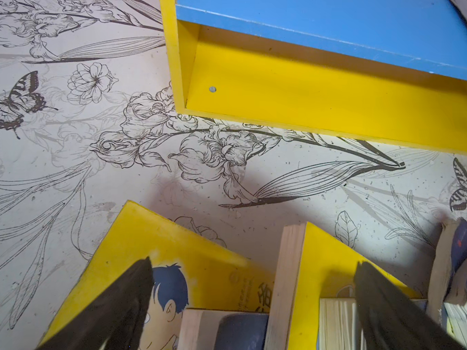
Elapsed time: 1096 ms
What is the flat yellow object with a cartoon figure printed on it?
A book
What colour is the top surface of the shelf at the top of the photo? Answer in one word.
Blue
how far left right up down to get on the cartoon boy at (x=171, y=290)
Left: 6.0 cm, then down: 8.7 cm
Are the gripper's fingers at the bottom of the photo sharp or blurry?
The gripper's fingers look blurry.
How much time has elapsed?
The elapsed time is 1096 ms.
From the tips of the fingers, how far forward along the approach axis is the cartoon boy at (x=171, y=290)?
5.0 cm
